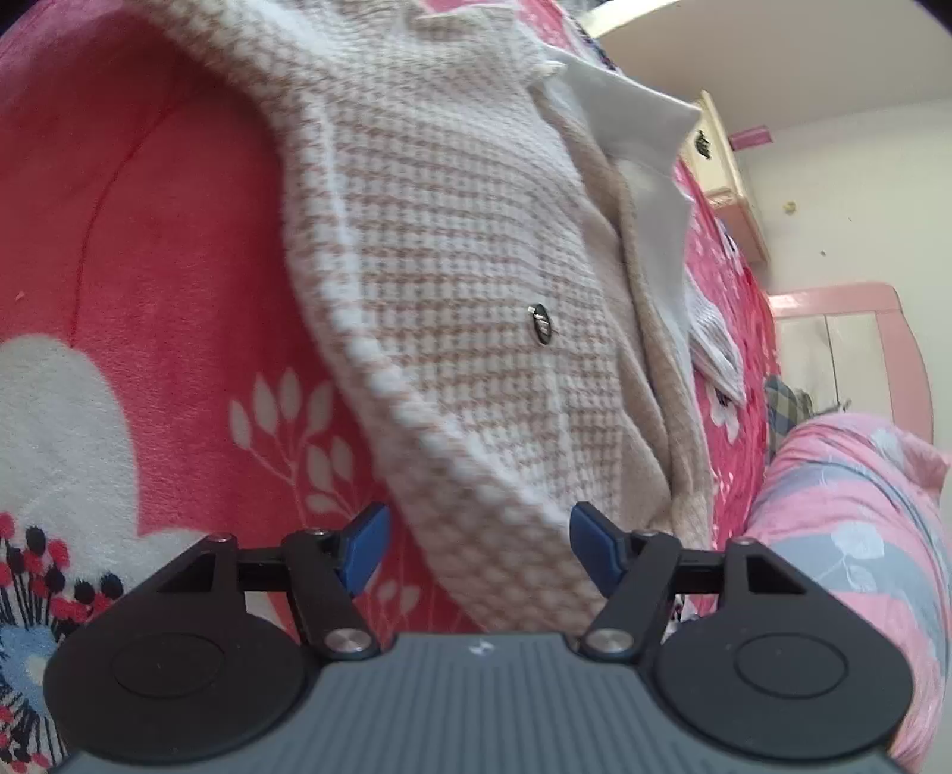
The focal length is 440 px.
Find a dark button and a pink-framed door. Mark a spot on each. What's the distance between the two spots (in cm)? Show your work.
Dark button: pixel (539, 324), depth ~ 27.7 cm
Pink-framed door: pixel (833, 297), depth ~ 108.3 cm
Gap across the image ~ 117.1 cm
Depth gap = 108.3 - 27.7 = 80.6 cm
Straight-line distance = sqrt(gap across the image**2 + depth gap**2) = sqrt(117.1**2 + 80.6**2) = 142.2 cm
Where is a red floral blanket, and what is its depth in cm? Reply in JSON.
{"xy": [149, 267], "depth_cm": 13.8}
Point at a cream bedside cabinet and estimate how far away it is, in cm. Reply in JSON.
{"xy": [726, 173], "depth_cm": 110.6}
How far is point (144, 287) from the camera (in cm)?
13.7
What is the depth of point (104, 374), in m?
0.124
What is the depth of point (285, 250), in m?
0.183
